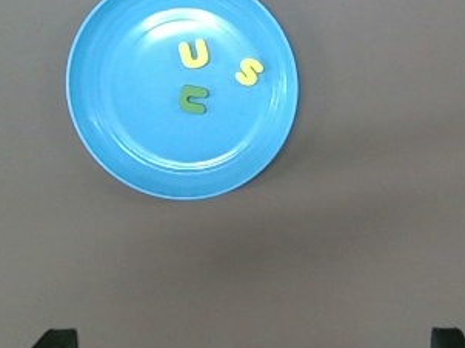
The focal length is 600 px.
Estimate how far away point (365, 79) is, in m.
0.542
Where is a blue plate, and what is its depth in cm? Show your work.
Pixel: (128, 140)
Opposite edges: (66, 85), (297, 85)
Span in pixels = 297 - 66 = 231 px
Actual span ≈ 19.8 cm
Depth = focal length * actual span / span in pixels = 600 * 19.8 / 231 = 51.4 cm
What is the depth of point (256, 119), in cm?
53.3
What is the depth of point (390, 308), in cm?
57.8
